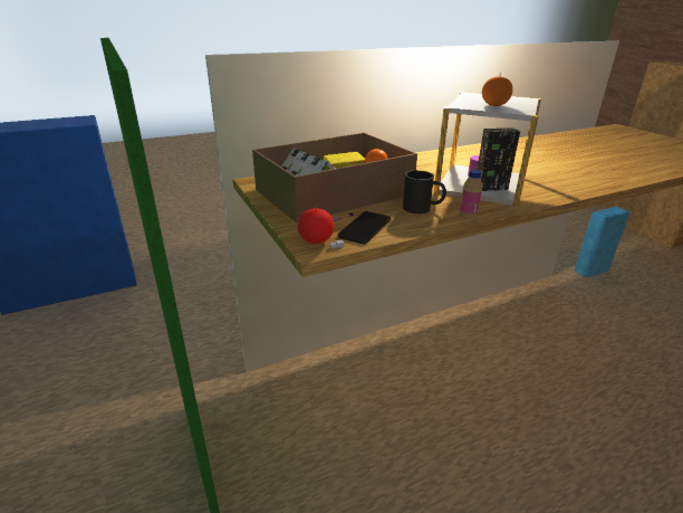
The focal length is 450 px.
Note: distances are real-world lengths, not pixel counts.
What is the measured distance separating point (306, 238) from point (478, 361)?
130.8cm

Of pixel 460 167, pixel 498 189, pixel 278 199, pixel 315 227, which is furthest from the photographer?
pixel 460 167

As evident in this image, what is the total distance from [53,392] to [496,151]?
1882 millimetres

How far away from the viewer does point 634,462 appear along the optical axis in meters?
1.577

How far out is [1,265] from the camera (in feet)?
7.078

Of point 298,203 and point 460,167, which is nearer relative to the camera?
point 298,203

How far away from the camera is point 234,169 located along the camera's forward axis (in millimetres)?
1512

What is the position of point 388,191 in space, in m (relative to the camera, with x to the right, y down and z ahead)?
(0.132, -0.180, 1.258)

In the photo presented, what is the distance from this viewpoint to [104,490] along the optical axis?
1471 millimetres

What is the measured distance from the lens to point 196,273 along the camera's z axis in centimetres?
262.2

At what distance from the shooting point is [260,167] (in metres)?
1.249

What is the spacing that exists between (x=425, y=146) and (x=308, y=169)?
77.4 centimetres

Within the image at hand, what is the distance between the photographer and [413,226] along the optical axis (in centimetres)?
113.1

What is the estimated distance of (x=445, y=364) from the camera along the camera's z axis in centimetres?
198.8

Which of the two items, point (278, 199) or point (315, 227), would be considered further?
point (278, 199)

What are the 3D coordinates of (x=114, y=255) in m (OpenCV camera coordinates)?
(-1.182, -0.006, 2.370)

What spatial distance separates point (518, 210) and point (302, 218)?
0.603m

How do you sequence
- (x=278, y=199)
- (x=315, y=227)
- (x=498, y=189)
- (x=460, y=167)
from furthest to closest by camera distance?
(x=460, y=167) > (x=498, y=189) > (x=278, y=199) > (x=315, y=227)

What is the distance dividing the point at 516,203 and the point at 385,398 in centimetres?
96.6

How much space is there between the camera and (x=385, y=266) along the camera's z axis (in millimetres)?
2017

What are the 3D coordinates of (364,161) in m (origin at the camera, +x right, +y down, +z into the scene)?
(0.066, -0.272, 1.299)

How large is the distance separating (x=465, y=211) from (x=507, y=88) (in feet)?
1.109

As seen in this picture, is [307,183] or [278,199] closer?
[307,183]
